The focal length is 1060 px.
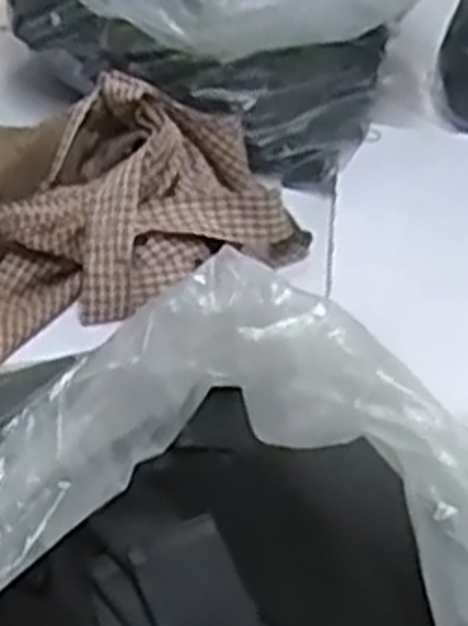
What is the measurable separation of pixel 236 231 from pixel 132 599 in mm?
389

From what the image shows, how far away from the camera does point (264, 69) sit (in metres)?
0.954

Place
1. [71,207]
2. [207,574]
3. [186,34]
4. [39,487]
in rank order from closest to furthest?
[39,487] → [207,574] → [71,207] → [186,34]

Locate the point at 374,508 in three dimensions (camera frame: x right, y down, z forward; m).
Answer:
(0.068, 0.094, 0.506)

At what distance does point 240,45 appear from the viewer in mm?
942

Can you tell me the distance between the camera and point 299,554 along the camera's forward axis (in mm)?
528

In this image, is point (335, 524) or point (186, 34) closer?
point (335, 524)

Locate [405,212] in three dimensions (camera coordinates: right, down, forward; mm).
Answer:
(143, -82, 903)

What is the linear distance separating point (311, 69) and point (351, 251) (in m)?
0.204

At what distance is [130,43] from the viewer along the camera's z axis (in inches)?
37.72

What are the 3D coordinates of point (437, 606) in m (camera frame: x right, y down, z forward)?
(0.093, 0.133, 0.471)

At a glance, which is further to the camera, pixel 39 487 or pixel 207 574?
pixel 207 574

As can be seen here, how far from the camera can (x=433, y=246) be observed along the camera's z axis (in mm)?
874

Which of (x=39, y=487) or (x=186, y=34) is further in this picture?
(x=186, y=34)

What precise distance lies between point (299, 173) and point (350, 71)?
0.367 feet

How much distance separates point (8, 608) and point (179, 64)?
54.2cm

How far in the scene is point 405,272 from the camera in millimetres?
859

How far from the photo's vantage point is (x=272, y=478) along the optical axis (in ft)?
1.780

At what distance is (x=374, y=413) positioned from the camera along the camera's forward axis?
462 millimetres

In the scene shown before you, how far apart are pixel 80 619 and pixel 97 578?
2.3 centimetres

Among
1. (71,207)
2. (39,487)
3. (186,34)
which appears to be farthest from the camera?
(186,34)

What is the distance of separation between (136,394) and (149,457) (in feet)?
0.127

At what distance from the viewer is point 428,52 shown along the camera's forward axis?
1.110 m
